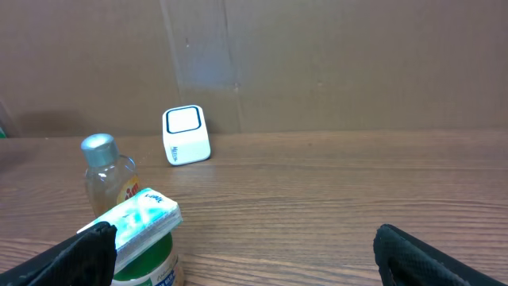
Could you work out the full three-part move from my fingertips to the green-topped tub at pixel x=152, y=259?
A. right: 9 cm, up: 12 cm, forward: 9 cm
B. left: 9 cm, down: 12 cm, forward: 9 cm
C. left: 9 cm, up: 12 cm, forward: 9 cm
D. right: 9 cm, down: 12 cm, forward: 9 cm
B
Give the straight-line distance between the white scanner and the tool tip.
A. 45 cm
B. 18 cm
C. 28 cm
A
